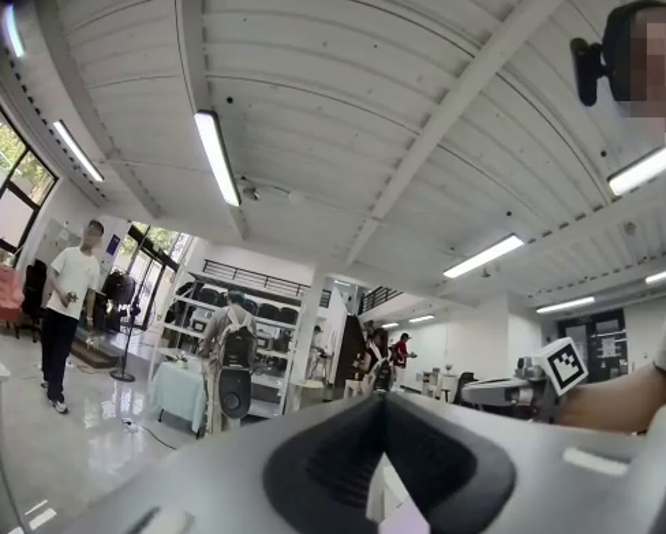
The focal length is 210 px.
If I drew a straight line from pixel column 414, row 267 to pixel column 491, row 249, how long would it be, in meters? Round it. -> Roughly 1.73 m.
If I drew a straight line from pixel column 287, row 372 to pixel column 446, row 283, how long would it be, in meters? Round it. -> Roughly 3.29 m.
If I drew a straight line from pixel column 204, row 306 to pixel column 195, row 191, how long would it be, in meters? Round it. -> Roughly 1.69 m.
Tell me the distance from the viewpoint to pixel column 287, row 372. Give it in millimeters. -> Approximately 2579 mm.
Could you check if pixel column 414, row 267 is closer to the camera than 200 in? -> yes
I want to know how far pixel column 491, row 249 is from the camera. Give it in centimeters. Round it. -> That's 180 cm.
